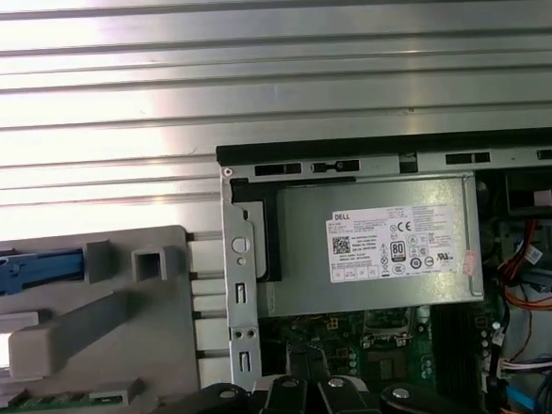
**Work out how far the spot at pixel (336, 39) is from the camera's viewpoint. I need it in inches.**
The depth is 15.2 inches.

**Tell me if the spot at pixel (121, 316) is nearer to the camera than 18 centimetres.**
No.

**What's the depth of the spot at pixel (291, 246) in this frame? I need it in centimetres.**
I'd estimate 22.2 centimetres.

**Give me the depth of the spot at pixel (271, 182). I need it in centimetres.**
I'd say 21.5 centimetres.

